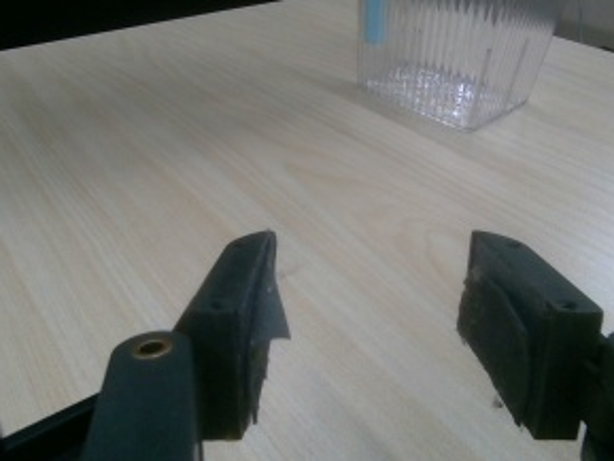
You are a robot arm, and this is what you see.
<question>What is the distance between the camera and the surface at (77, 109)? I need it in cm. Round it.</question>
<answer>It's 30cm away.</answer>
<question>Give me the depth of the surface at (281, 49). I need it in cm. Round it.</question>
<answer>Approximately 39cm.</answer>
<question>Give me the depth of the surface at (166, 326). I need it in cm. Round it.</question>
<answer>About 17cm.</answer>
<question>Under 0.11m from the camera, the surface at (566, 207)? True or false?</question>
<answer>false</answer>
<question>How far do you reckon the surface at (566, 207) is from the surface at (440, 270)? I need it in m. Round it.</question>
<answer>approx 0.09m</answer>
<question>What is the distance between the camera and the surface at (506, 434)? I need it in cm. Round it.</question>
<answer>The surface at (506, 434) sits about 14cm away.</answer>
